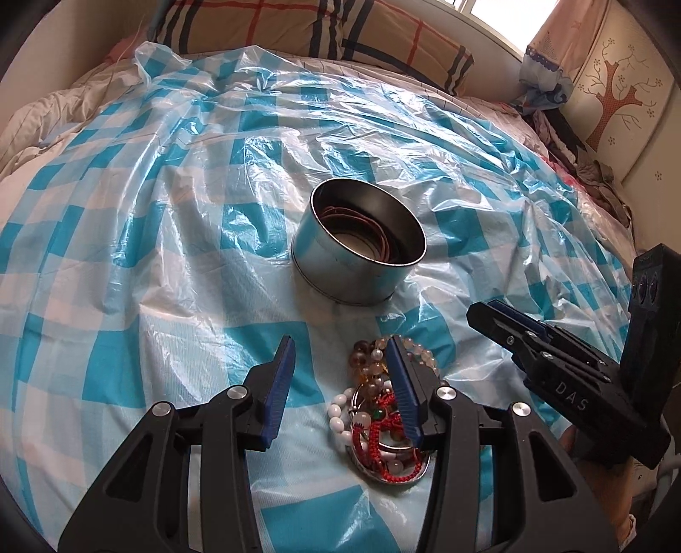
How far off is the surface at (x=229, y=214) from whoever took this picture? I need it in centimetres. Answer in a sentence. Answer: Seen from the camera, the surface at (x=229, y=214) lies at a depth of 20.1 cm.
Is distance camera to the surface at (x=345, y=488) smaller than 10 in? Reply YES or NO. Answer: YES
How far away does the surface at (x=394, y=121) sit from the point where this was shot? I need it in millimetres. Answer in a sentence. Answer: The surface at (x=394, y=121) has a depth from the camera of 458 mm.
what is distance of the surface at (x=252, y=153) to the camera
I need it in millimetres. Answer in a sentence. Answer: From the viewpoint of this photo, the surface at (x=252, y=153) is 254 mm away.
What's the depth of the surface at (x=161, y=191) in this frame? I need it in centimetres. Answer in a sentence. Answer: The depth of the surface at (x=161, y=191) is 19.2 cm.
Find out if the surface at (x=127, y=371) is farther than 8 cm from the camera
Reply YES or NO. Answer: YES
